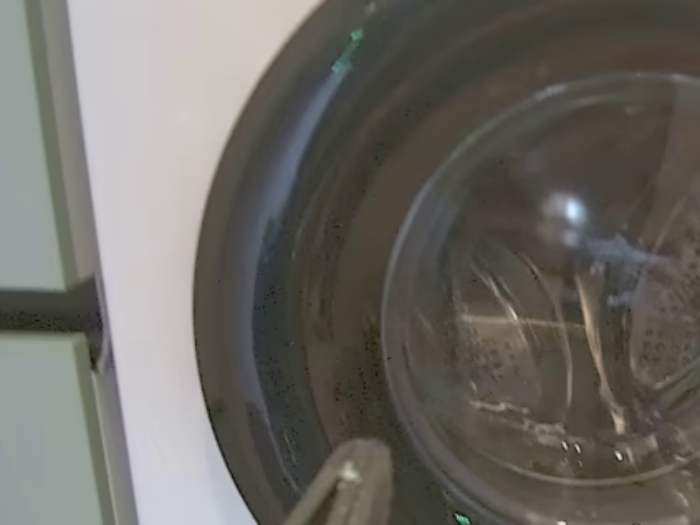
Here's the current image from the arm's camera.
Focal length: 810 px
Calculate the distance from the point at 444,401 to the point at 331,7. Give it in cm. No need to be exact. Digits only.
23
Estimate depth: the point at 331,7. Give it in cm. No need to be exact. Digits only.
40
I'd like the distance from the camera to the point at 444,401. Give it in cm. No need to be exact. Digits only.
49
How much depth separates the point at 320,90 from the point at 419,363? Give it in cm. No need to be exact. Digits only.
7
Give me the range from the camera to the point at 449,176. Give it in cm. No need to be exact. Digits only.
44
Distance from the point at 419,363 to the point at 249,164? Give it in cm. No need to be exact. Digits only.
15
